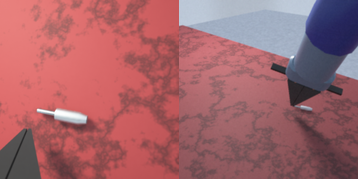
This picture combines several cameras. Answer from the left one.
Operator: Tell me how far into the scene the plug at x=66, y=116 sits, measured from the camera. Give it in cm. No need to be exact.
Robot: 15
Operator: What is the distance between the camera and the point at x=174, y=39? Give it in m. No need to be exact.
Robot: 0.15
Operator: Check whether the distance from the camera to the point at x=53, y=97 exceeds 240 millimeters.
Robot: No
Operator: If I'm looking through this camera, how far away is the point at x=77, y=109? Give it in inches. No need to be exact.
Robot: 6
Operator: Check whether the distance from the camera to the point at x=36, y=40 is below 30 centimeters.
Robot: Yes
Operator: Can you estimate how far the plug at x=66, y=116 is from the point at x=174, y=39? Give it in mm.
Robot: 103
